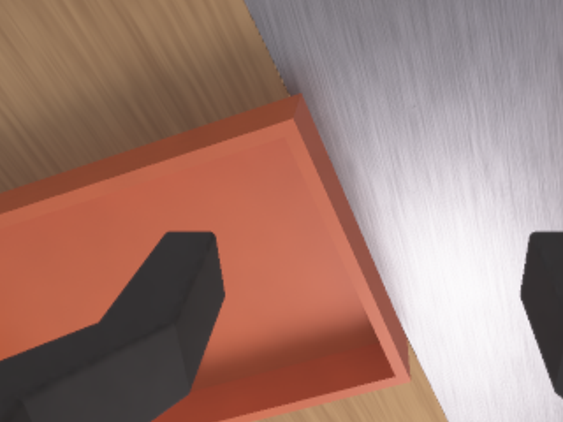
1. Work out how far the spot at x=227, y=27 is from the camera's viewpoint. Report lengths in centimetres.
18.8 cm
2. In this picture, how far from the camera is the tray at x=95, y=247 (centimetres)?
24.8 cm
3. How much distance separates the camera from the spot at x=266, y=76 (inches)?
7.7 in
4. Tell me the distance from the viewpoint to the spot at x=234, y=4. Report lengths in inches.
7.2 in
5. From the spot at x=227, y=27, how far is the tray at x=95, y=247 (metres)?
0.116 m
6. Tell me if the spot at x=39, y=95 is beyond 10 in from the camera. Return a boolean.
false
